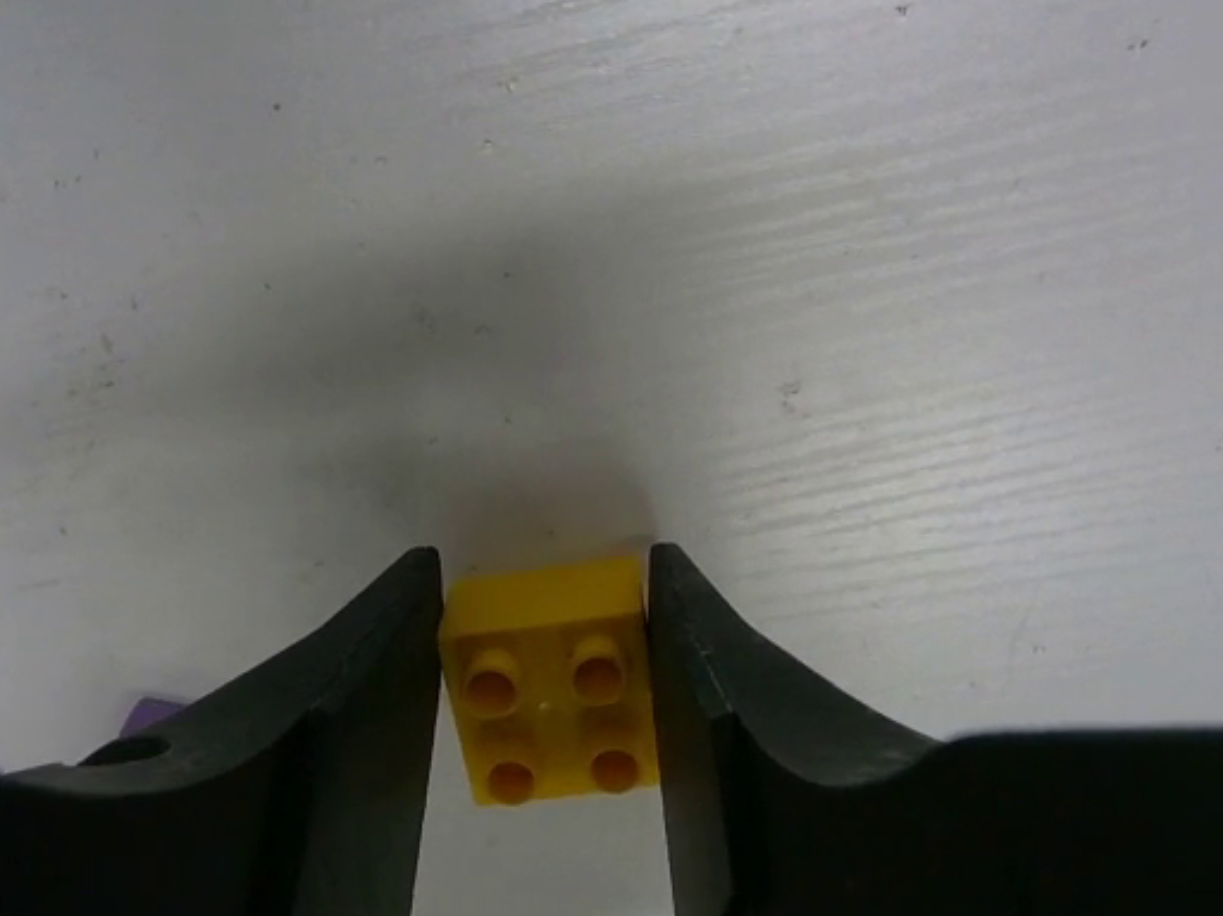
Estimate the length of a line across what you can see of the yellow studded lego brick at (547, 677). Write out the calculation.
Actual size ~ 3.3 cm
Opposite edges: (536, 570), (561, 796)
Apparent size = sqrt((561 - 536)**2 + (796 - 570)**2) = 227 px
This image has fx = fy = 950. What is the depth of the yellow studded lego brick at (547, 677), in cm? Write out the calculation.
Distance = focal length * actual size / apparent size = 950 * 3.3 / 227 = 13.8 cm
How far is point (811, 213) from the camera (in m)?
0.138
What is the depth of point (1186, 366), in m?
0.143
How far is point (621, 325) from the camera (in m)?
0.144
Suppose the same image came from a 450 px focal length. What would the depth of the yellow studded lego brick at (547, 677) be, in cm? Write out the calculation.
Distance = focal length * actual size / apparent size = 450 * 3.3 / 227 = 6.5 cm
